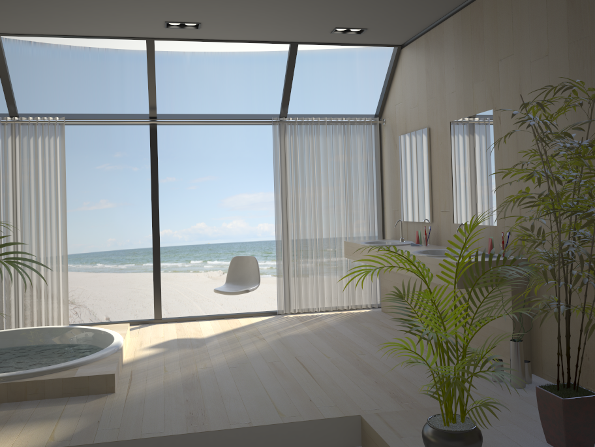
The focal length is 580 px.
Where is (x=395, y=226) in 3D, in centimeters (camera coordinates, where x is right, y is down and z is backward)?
(94, 3, -564)

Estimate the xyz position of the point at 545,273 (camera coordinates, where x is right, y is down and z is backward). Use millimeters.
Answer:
(1155, 231, -2742)

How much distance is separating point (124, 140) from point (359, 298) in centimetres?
1113

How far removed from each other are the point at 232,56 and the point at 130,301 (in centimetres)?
738

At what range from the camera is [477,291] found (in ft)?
14.3

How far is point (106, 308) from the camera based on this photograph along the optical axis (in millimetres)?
15534

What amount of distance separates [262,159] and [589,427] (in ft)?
46.1

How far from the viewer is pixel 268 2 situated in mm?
4403

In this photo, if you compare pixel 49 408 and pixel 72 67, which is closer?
pixel 49 408

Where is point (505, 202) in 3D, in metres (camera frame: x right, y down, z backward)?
(1.04, -0.11, -2.91)

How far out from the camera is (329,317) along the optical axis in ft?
19.8

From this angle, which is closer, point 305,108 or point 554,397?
point 554,397

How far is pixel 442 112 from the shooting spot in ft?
16.5

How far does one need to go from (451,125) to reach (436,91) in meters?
0.42

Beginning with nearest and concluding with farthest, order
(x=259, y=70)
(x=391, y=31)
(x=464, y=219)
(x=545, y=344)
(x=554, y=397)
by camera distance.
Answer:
1. (x=554, y=397)
2. (x=545, y=344)
3. (x=464, y=219)
4. (x=391, y=31)
5. (x=259, y=70)

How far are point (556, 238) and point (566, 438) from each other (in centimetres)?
135

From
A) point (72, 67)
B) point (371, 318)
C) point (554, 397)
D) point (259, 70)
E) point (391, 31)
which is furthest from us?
point (259, 70)

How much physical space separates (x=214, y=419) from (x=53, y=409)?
102 cm

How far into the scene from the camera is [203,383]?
3.94m

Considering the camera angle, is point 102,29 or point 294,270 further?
point 294,270

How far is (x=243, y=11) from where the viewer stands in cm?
458

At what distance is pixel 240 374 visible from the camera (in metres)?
4.13

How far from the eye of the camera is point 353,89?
1622 cm
